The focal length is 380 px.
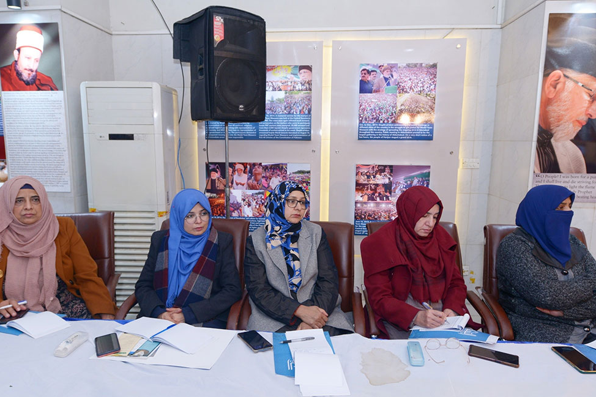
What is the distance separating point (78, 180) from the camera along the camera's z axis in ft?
9.86

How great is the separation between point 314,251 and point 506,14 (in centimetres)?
253

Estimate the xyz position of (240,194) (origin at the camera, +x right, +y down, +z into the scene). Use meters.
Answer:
(-0.51, -0.04, 3.35)

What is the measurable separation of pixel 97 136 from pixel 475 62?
3.03 meters

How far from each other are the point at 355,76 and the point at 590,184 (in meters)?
1.87

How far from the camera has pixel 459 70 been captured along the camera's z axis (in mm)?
3113

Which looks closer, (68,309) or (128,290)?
(68,309)

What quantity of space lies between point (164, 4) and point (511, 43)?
2824mm

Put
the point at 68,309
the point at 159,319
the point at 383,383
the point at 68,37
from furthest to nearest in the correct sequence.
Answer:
the point at 68,37 → the point at 68,309 → the point at 159,319 → the point at 383,383

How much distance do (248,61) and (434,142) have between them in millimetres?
1674

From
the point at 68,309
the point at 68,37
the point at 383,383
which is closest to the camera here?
the point at 383,383

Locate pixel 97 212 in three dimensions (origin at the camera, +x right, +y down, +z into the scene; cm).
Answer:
(-120, 8, 227)

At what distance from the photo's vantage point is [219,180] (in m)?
3.35

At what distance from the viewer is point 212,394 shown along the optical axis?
44.2 inches

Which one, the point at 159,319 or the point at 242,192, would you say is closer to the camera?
the point at 159,319

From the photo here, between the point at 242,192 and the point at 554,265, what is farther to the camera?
the point at 242,192

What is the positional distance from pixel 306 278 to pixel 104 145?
1858 mm

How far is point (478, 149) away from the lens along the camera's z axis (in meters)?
3.25

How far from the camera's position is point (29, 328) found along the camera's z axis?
1.45 meters

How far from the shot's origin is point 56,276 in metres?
2.02

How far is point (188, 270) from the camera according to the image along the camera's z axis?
203 centimetres

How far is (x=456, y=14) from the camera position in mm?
3119

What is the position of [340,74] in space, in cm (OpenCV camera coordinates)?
(35, -103, 316)
